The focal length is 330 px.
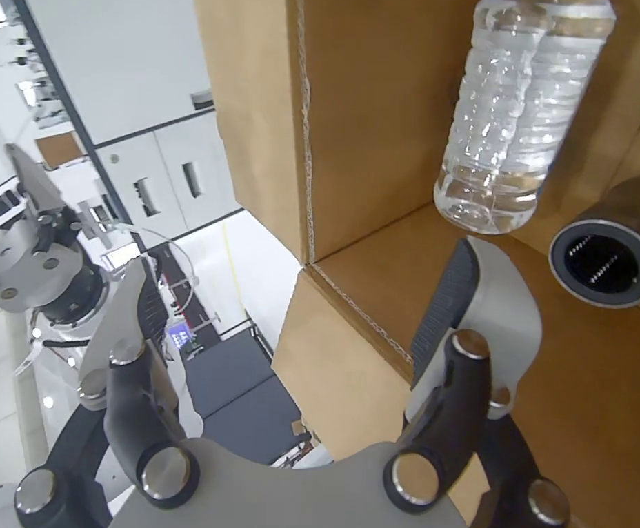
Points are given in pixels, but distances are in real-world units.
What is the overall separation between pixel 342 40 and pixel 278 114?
0.184 feet

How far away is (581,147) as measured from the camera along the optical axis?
22.2 cm

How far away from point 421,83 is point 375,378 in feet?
0.673

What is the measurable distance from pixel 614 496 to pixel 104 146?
0.871m

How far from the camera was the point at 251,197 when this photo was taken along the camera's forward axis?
295mm

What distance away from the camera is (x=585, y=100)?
0.206m

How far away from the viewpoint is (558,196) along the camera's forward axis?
24.9 cm

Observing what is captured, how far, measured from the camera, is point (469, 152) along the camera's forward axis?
226mm

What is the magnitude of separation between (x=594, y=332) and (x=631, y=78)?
0.157m

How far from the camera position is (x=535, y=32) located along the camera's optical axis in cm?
16.4

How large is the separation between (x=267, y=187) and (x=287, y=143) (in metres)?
0.060

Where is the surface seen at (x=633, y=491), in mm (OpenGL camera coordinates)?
(153, -112, -173)

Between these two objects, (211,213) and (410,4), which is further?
(211,213)

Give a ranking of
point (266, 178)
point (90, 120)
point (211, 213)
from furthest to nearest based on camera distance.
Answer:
point (211, 213) → point (90, 120) → point (266, 178)

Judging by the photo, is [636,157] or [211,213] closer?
[636,157]

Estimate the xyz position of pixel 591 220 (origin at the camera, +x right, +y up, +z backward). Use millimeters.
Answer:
(136, 20, -173)

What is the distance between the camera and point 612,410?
0.199 m

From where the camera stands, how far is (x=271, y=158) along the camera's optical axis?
0.233 m

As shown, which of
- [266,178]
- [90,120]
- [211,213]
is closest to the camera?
[266,178]

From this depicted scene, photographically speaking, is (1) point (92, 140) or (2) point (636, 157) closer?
(2) point (636, 157)

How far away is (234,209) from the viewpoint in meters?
1.059

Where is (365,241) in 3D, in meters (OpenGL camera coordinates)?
(0.036, 0.014, -0.286)

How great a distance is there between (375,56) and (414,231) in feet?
0.484
